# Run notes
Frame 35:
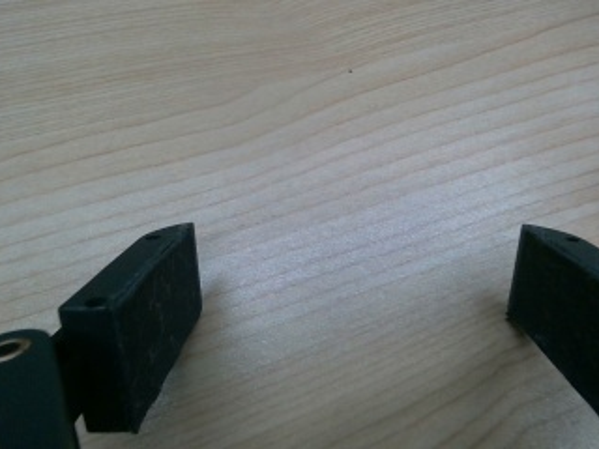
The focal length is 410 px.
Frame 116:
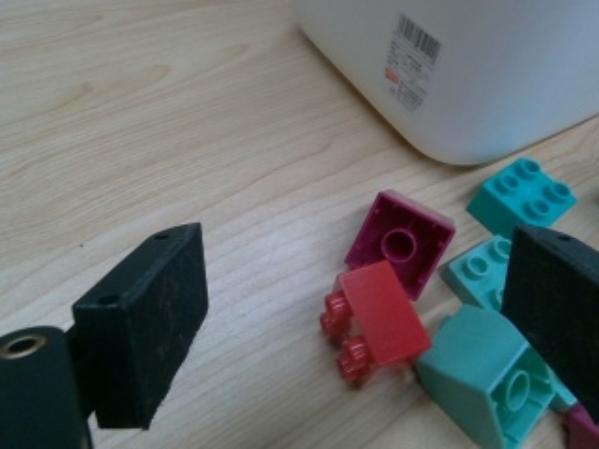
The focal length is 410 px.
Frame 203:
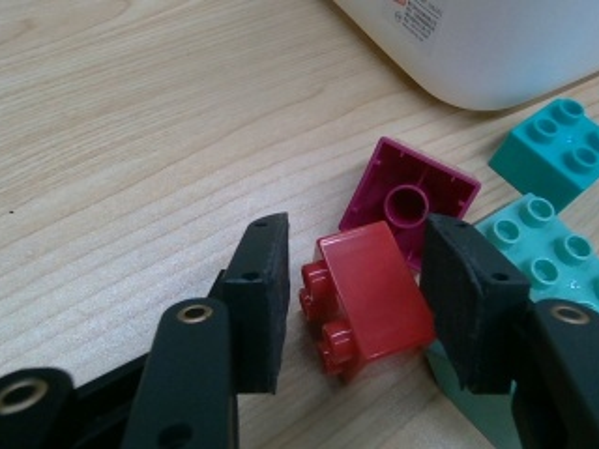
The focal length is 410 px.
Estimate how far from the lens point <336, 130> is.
~16.1 centimetres

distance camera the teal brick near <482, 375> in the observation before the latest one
~12.0 centimetres

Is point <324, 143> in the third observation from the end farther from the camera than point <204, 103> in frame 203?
Nope

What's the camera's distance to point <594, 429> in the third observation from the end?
~8.6 centimetres

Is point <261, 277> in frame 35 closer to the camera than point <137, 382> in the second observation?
Nope

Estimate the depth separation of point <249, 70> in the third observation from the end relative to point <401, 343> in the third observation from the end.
~4.7 centimetres

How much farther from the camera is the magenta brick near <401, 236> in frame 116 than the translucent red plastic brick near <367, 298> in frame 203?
7.2 centimetres

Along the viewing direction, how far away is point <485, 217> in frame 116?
~18.3 centimetres

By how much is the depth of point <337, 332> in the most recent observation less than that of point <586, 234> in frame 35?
2.6 centimetres

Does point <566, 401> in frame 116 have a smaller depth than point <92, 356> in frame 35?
Nope

